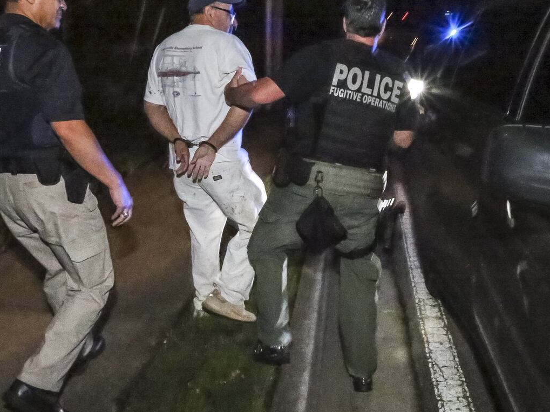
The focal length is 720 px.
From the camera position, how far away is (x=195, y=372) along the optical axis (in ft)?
12.4

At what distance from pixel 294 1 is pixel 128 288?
30.2 metres

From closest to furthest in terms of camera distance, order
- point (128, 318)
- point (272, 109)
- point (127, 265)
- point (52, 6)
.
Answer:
point (52, 6) < point (128, 318) < point (127, 265) < point (272, 109)

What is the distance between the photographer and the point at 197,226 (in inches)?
164

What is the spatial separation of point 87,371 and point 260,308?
995 mm

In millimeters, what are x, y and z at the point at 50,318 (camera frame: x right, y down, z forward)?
(-1339, 675, 4427)

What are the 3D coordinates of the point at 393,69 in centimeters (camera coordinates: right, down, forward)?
(52, -60, 315)

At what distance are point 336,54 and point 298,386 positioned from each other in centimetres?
169

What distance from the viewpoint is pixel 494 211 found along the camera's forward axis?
281 centimetres

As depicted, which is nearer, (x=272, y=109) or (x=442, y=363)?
(x=442, y=363)

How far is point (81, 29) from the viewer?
10.2 metres

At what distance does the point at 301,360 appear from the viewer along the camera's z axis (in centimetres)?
396

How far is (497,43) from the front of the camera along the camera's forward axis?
3.54 m

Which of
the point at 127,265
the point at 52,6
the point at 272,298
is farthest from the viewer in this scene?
the point at 127,265

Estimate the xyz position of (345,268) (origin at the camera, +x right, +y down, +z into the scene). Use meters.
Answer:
(0.34, 0.30, 3.44)

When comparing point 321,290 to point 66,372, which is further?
point 321,290

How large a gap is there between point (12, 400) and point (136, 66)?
34.7 feet

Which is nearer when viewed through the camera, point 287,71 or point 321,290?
point 287,71

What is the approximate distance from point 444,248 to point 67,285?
1.85 metres

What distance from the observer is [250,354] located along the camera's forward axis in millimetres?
3926

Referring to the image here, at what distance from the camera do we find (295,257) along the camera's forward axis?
5458mm

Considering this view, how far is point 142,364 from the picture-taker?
3.90m

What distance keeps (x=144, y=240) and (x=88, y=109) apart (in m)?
4.99
